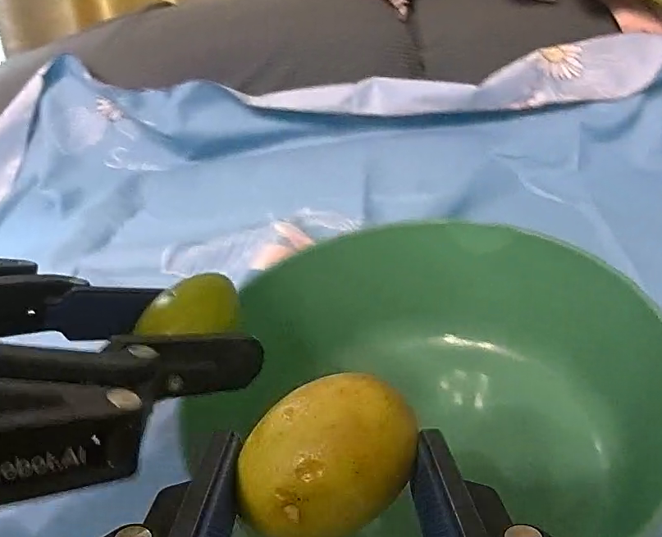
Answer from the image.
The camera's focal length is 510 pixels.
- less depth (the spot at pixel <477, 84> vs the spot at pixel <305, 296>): The spot at pixel <305, 296>
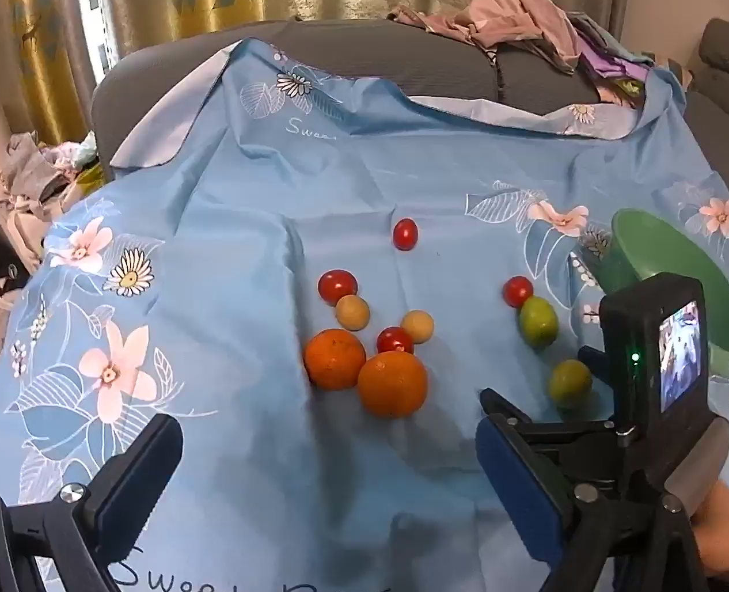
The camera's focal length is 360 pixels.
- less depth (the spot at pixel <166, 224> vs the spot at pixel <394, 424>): The spot at pixel <394, 424>
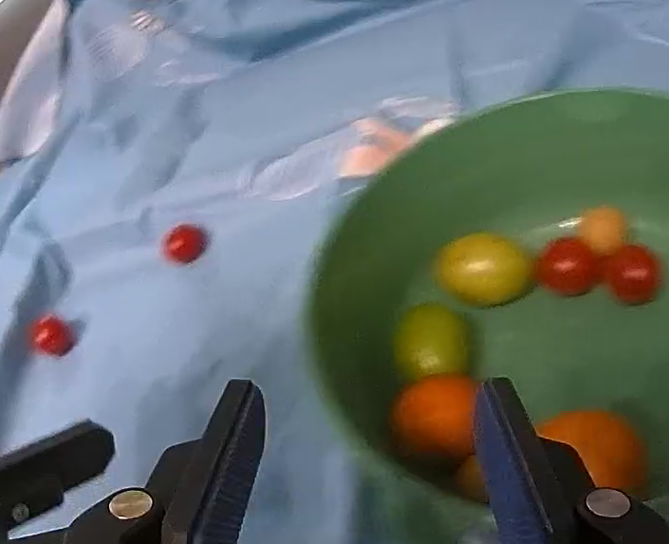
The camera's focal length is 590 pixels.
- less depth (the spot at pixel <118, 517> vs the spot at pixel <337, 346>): The spot at pixel <118, 517>
